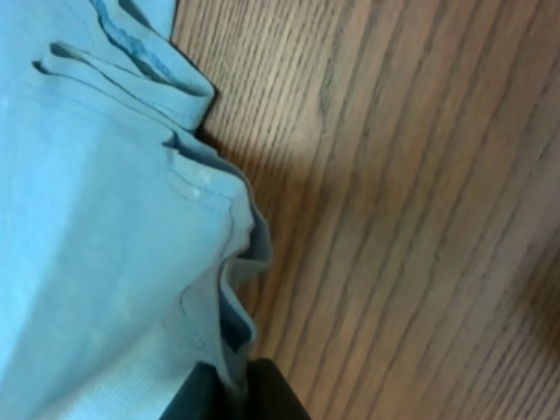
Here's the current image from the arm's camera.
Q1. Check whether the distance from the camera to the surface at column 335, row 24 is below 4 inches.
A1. no

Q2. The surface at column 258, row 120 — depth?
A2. around 203 millimetres

